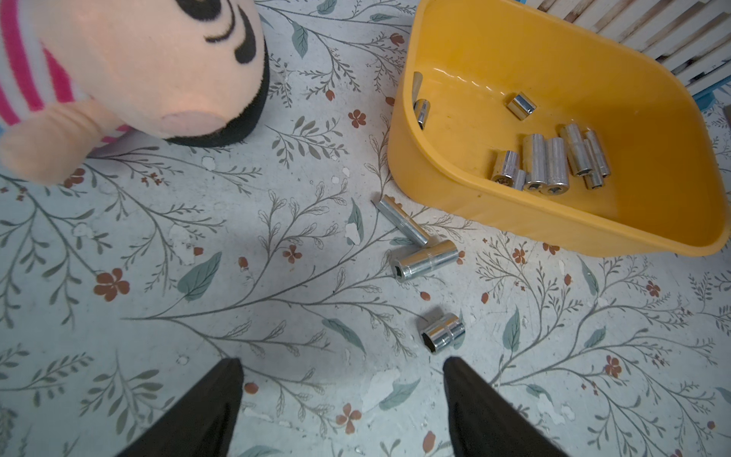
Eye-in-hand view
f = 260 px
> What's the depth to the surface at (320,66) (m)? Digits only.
0.228
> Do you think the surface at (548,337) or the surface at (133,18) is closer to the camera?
surface at (133,18)
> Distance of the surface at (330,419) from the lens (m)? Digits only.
0.152
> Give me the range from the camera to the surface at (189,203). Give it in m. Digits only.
0.174
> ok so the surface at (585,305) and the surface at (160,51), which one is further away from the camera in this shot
surface at (585,305)
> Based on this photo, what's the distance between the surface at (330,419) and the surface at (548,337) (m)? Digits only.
0.170
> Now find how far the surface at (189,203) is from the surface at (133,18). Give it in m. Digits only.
0.097
